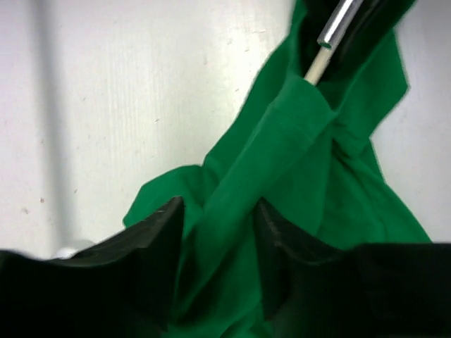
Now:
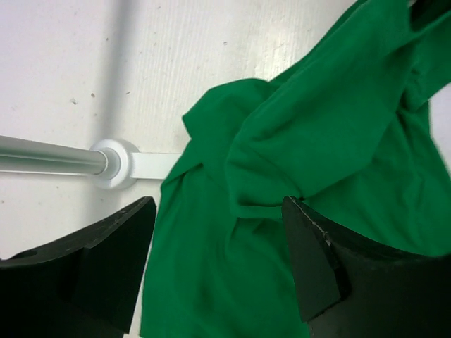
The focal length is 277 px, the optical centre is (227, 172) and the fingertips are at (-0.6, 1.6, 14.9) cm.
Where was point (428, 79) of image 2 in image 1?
[362, 120]
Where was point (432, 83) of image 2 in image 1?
[367, 121]
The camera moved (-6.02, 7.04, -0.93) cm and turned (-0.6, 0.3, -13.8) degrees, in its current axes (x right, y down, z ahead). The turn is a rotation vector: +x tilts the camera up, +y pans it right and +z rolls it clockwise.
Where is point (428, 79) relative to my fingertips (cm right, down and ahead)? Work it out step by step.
Same point in image 1: (362, 120)
Lens distortion: small
With the camera's turn undone = (362, 120) rotated by (0.6, -0.3, 13.8) degrees = (369, 151)
Shift in y = 151 - 79 = 72 px
Pixels from centre = 151 - 172 = -21 px
Depth = (focal length × move down - pixels from centre × move ahead) / shift = (277 × 7.04 - (-21) × (-0.93)) / 72 = (1950.08 - 19.53) / 72 = 1930.55 / 72 = 26.8 cm
Right of the camera ≈ 19.8 cm
Down from the camera ≈ -9.2 cm
Offset = (right, down, depth) - fingertips = (19.8, -9.2, 26.8) - (-0.6, 1.6, 14.9) = (20.4, -10.8, 11.9) cm
Would the fingertips close on that exact spot? no
